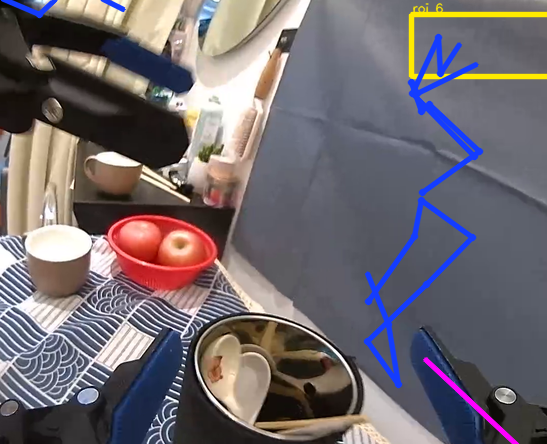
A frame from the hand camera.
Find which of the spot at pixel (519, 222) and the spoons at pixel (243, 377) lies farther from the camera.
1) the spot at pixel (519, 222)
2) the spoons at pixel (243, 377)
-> 1
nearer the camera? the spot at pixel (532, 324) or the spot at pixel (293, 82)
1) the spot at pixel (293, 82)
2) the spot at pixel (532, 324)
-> 2
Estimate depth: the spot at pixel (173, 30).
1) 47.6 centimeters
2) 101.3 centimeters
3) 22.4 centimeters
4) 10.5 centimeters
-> 2
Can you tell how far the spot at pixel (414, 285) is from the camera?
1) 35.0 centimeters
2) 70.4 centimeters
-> 1
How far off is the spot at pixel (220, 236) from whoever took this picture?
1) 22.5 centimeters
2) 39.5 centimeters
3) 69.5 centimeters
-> 3
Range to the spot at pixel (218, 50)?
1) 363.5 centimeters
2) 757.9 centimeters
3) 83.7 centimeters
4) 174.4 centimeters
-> 3
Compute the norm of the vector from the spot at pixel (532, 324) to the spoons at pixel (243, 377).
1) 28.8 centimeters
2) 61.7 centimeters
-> 1
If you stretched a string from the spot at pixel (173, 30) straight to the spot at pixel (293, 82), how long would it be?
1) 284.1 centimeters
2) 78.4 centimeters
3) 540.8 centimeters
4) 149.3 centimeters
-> 2
